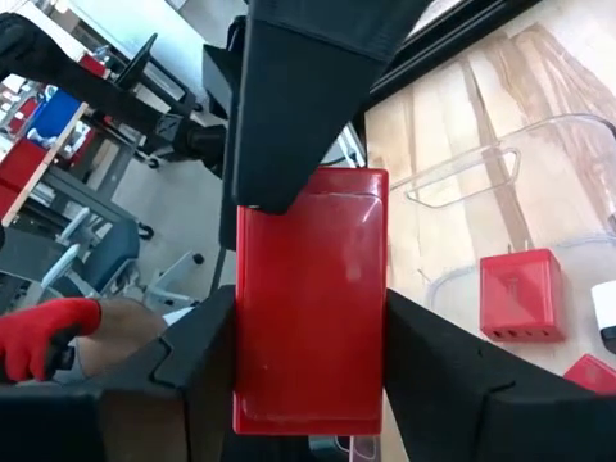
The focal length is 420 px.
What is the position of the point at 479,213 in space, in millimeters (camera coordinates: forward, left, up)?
(383, -150, 15)

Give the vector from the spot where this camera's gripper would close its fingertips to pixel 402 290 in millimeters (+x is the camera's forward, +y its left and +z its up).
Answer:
(280, -85, -35)

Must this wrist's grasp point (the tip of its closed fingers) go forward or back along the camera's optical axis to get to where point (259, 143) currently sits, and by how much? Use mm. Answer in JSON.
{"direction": "back", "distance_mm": 28}

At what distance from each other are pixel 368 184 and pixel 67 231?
283.1 cm

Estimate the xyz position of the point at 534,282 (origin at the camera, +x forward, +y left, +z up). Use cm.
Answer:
(28.5, -14.7, -3.4)

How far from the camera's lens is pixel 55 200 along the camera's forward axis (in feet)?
10.337

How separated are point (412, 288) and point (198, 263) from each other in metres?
2.394

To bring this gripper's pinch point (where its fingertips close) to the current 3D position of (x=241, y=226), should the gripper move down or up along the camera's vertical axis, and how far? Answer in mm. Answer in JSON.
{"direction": "up", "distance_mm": 20}

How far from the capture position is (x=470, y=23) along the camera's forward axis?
0.514 metres

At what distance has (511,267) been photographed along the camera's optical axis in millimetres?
299

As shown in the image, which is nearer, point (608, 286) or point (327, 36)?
point (327, 36)

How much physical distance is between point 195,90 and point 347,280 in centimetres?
475.1

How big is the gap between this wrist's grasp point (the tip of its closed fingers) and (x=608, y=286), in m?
0.225

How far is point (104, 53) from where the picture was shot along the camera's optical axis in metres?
4.023

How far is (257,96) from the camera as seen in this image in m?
0.078

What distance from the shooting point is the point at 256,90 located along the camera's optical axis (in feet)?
0.255

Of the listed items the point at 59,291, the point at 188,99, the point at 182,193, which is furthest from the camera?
the point at 188,99

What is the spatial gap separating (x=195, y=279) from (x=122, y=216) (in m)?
0.945

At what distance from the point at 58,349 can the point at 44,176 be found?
314.6 cm

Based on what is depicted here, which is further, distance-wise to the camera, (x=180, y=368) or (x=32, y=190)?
(x=32, y=190)

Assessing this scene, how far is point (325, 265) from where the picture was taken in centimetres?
9.7

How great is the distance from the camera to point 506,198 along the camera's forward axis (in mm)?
372

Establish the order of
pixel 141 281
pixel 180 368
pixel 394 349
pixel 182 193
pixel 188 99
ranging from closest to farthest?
pixel 180 368 < pixel 394 349 < pixel 141 281 < pixel 182 193 < pixel 188 99

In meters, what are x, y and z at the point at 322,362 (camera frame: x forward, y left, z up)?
(0.095, -0.003, -0.030)

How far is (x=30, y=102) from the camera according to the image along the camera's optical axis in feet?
11.202

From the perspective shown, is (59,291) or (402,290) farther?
(59,291)

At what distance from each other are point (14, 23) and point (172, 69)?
417.6 cm
